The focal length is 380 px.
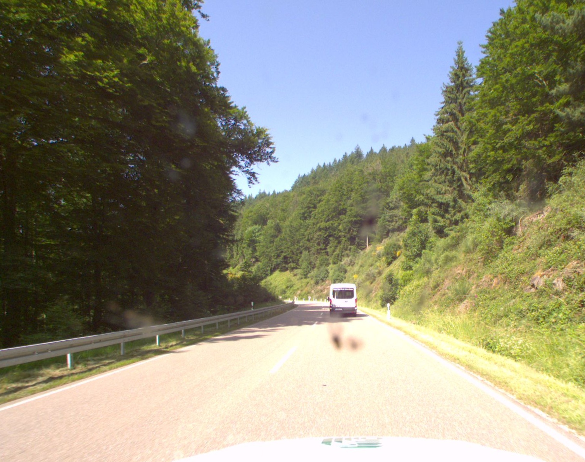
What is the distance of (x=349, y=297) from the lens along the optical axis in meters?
26.2

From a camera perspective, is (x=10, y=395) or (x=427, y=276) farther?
(x=427, y=276)

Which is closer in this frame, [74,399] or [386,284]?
[74,399]

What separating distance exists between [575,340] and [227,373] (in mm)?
7272

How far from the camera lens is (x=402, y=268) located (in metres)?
43.9

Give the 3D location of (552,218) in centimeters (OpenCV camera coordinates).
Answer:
(1421, -76, 1905)

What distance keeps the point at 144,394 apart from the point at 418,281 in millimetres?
32478

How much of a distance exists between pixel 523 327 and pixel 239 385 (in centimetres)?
916

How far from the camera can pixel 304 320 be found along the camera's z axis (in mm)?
24187

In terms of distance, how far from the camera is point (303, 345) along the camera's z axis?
1152 centimetres

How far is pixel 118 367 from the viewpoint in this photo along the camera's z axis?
9197mm

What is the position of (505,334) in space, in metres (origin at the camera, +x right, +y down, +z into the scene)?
(6.24, 2.90, 9.90)

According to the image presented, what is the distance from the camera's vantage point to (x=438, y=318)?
60.5ft

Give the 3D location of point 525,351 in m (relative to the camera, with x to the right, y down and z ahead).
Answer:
(5.82, 2.91, 8.29)

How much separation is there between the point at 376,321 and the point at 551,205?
1200cm

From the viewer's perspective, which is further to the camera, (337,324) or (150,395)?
(337,324)

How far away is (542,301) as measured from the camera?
40.6 feet

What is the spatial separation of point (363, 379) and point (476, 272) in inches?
778

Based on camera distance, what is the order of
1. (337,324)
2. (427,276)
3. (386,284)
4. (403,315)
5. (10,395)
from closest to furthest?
(10,395), (337,324), (403,315), (427,276), (386,284)

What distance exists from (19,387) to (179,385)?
2776 mm

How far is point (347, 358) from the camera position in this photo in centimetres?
887

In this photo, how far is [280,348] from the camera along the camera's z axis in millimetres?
11039

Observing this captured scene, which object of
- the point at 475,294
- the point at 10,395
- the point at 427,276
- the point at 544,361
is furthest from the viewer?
the point at 427,276
